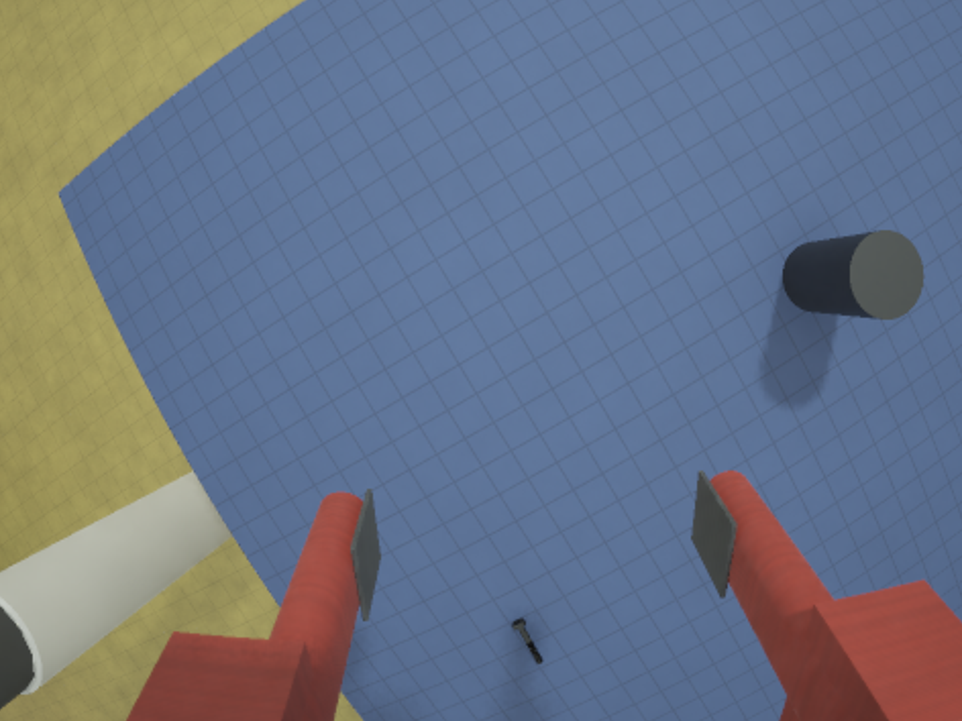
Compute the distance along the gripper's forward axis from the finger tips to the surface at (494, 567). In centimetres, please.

17.2 cm.

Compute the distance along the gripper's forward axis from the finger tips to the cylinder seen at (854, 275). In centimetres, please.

11.1 cm.

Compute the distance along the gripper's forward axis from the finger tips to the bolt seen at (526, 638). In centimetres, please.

15.5 cm.

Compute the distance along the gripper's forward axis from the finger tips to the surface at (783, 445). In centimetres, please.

17.1 cm.

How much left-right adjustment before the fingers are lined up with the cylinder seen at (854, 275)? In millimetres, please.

Right 138 mm.

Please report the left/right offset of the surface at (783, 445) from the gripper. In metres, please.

Right 0.148 m.

